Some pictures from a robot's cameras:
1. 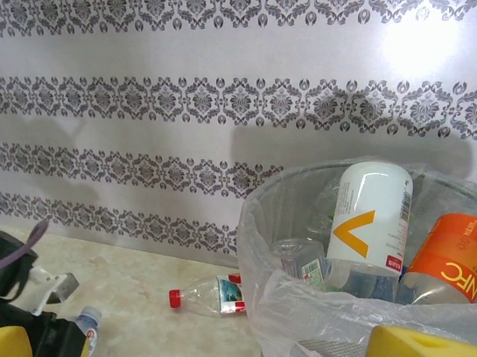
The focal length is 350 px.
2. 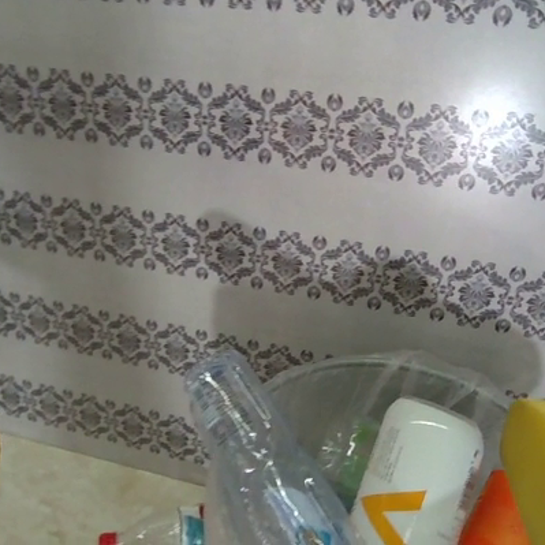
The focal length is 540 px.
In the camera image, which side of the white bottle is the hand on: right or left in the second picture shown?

Left

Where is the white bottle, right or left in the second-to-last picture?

Right

